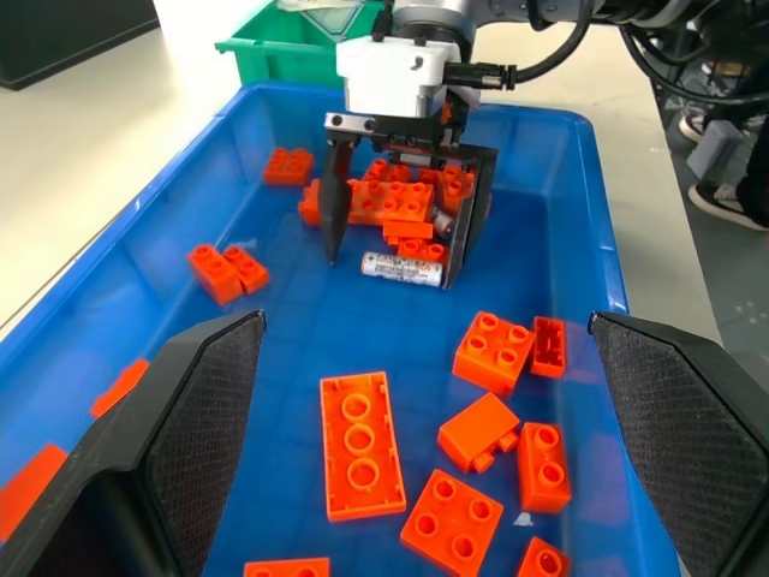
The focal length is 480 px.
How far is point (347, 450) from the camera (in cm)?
18.8
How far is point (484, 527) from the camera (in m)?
0.170
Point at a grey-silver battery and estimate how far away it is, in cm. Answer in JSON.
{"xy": [391, 267], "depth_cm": 25.9}
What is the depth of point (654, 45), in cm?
29.8
